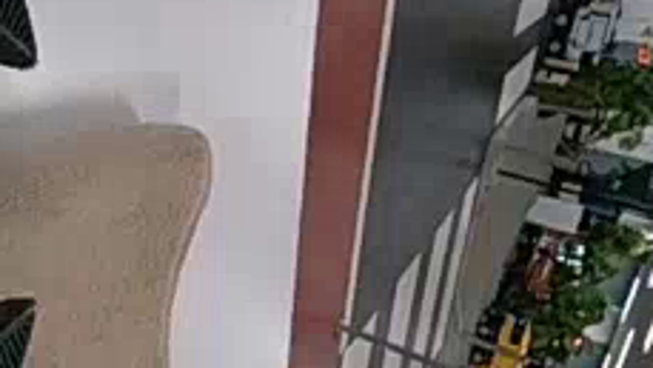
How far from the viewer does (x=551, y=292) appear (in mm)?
10979

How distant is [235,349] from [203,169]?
0.192 meters

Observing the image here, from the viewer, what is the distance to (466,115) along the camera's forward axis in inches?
206.88

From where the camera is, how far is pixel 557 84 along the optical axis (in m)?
8.467

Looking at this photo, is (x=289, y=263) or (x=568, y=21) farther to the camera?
(x=568, y=21)

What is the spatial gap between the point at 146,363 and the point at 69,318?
0.081 m

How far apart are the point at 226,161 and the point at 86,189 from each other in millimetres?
123

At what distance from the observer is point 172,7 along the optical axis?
32.2 centimetres

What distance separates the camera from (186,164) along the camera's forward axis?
35.3cm

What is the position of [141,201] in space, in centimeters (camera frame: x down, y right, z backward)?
(1.0, -10.3, -33.2)

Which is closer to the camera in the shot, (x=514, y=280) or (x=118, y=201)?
(x=118, y=201)

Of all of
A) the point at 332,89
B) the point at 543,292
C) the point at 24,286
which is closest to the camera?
the point at 24,286

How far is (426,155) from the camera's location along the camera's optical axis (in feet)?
14.606

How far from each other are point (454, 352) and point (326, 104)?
248.08 inches

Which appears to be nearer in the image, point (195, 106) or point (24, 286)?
point (24, 286)

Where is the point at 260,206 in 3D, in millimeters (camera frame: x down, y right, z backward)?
(17, -51, -469)

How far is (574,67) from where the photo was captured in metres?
8.952

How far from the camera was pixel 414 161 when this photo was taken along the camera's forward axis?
13.750ft

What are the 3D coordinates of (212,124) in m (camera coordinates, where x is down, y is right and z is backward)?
(-0.037, -0.072, -0.382)

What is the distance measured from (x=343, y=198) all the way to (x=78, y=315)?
113.95 inches

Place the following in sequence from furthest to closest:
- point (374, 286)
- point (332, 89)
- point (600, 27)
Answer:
point (600, 27)
point (374, 286)
point (332, 89)

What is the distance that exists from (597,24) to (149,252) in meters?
9.453

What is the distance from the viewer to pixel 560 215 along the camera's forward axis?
1227.1 centimetres
